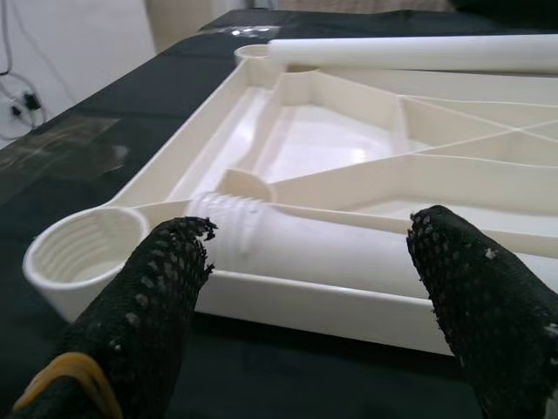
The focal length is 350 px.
The real-world distance between the spot at pixel (281, 216) and the spot at pixel (171, 373) is approximately 3.9 inches.
Between the spot at pixel (422, 224) and the spot at pixel (38, 139), the more distant from the lens is the spot at pixel (38, 139).
Comparing the spot at pixel (453, 262) with the spot at pixel (351, 75), the nearer to the camera is the spot at pixel (453, 262).
